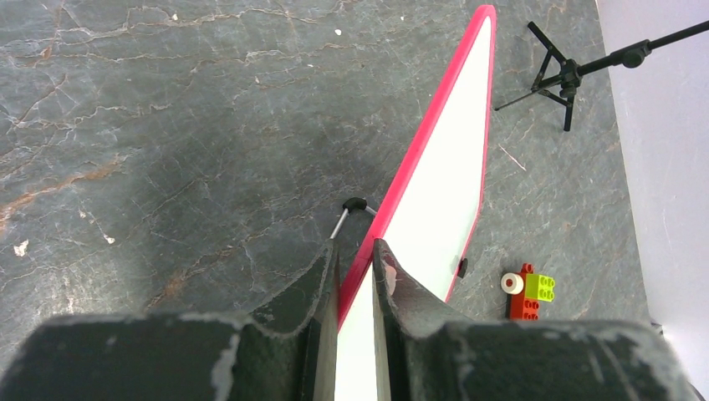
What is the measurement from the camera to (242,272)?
309mm

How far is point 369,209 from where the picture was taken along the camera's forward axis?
38.4cm

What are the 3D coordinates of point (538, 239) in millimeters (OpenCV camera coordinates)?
(271, 57, 547)

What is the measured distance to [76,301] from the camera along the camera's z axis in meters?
0.248

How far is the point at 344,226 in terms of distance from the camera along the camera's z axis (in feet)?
1.206

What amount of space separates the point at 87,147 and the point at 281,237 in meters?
0.161

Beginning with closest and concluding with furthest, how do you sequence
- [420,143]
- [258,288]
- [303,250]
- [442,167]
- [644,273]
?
1. [420,143]
2. [442,167]
3. [258,288]
4. [303,250]
5. [644,273]

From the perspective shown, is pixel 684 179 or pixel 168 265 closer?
pixel 168 265

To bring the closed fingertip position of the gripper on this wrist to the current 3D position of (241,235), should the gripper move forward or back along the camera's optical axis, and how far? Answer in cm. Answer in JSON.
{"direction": "forward", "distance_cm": 16.3}

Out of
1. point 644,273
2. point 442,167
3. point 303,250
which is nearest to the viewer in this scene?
point 442,167

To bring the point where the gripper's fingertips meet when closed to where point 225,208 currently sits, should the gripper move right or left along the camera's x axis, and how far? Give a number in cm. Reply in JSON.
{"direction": "left", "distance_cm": 11.2}

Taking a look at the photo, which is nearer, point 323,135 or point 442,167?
point 442,167

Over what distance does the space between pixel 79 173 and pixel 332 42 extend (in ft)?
0.840

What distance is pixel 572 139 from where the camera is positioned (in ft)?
2.045

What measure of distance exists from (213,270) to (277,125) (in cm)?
14.1

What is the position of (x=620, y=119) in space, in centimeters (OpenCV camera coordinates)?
(53.4, -16.9, 73.3)

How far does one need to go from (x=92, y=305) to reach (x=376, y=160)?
0.911 feet

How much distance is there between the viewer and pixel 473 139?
277 millimetres

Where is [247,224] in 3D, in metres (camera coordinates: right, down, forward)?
(-0.098, 0.020, 0.315)

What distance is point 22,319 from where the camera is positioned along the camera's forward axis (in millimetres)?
233

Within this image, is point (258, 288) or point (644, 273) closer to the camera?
point (258, 288)

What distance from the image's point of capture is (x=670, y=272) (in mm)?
720

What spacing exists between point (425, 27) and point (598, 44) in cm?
47.7

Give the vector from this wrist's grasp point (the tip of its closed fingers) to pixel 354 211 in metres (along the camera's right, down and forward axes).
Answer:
(-0.004, -0.008, 0.225)

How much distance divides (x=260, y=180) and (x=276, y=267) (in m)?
0.080

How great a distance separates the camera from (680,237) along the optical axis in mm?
700

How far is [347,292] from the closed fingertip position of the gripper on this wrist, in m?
0.019
